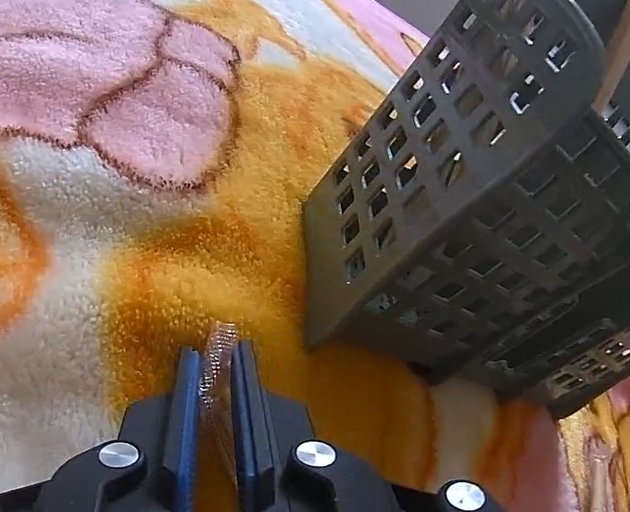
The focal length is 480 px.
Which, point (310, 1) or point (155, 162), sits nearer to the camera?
point (155, 162)

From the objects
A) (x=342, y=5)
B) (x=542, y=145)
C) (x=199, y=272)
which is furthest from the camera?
(x=342, y=5)

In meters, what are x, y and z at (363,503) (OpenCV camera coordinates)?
(0.009, 0.037, 0.067)

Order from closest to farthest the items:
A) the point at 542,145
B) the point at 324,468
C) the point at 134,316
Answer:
the point at 324,468
the point at 542,145
the point at 134,316

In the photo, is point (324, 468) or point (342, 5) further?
point (342, 5)

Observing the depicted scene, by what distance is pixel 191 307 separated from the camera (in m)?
0.129

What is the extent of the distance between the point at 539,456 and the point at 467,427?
0.202ft

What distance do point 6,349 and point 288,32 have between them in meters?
0.259

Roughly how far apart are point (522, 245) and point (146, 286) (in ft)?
0.335

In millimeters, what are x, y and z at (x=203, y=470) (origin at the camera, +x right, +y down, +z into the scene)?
(-25, 52, 106)

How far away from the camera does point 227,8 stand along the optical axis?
25.6 cm

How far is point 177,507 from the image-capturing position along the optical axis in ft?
0.216

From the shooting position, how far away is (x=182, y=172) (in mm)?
156

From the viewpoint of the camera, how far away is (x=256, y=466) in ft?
0.248

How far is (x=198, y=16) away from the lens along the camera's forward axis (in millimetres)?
230

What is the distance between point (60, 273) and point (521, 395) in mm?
199

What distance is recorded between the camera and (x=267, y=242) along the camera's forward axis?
0.161m

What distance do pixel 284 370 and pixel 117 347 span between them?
0.049 metres

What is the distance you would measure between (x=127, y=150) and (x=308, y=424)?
105 mm

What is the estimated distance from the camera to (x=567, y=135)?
9.1cm

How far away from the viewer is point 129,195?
0.136 metres

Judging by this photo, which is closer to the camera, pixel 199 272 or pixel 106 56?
pixel 199 272

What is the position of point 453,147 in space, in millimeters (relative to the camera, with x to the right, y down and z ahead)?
(37, -28, 122)
